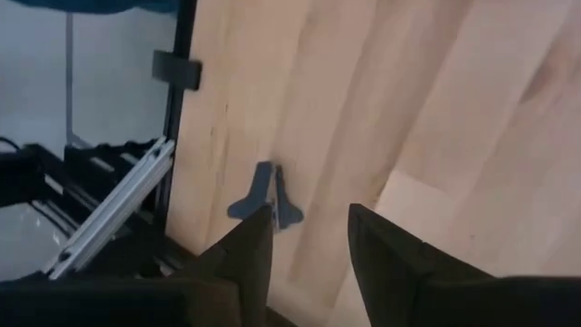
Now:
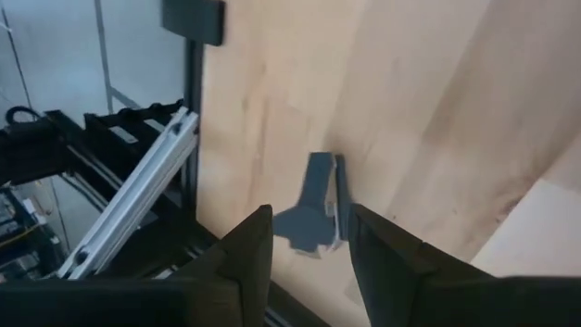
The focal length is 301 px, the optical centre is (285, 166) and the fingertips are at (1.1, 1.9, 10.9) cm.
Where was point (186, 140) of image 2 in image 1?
[164, 161]
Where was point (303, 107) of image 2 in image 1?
[253, 133]
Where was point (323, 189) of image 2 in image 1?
[266, 188]
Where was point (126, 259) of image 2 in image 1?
[99, 265]
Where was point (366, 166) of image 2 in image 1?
[296, 171]
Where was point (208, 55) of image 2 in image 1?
[186, 97]
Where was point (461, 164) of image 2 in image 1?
[350, 164]
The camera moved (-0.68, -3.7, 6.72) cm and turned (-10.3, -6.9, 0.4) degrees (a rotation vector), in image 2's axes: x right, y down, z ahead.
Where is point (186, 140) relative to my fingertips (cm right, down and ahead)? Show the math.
Match in image 1: (164, 161)
Lens distortion: small
With the camera's turn undone = (164, 161) rotated by (10.3, 6.9, -0.4) degrees = (202, 108)
Parallax in y = 108 - 140 = -32 px
Pixels from centre = 108 - 166 = -58 px
Depth = (focal length * move down - pixels from centre * move ahead) / parallax = (301 * (-3.7) - (-58) * 6.72) / (-32) = (-1113.7 - (-389.76)) / (-32) = -723.94 / (-32) = 22.6 cm
Right of the camera = (x - centre x) * depth / focal length = (186 - 285) * 22.6 / 301 = -7.4 cm
Down from the camera = (y - centre y) * depth / focal length = (140 - 166) * 22.6 / 301 = -2.0 cm
Offset = (right, down, depth) - fingertips = (-7.4, -2.0, 22.6) - (1.1, 1.9, 10.9) = (-8.5, -3.9, 11.7) cm
Is that point where the fingertips would close? no
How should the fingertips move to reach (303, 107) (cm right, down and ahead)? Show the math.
Match in image 1: (253, 133)
Lens distortion: small
With the camera's turn undone = (253, 133) rotated by (10.3, 6.9, -0.4) degrees = (289, 77)
Parallax in y = 77 - 107 = -30 px
Pixels from centre = 77 - 166 = -89 px
Depth = (focal length * move down - pixels from centre * move ahead) / parallax = (301 * (-3.7) - (-89) * 6.72) / (-30) = (-1113.7 - (-598.08)) / (-30) = -515.62 / (-30) = 17.2 cm
Right of the camera = (x - centre x) * depth / focal length = (303 - 285) * 17.2 / 301 = 1.0 cm
Down from the camera = (y - centre y) * depth / focal length = (107 - 166) * 17.2 / 301 = -3.4 cm
Offset = (right, down, depth) - fingertips = (1.0, -3.4, 17.2) - (1.1, 1.9, 10.9) = (-0.1, -5.3, 6.3) cm
Is that point where the fingertips would close? no
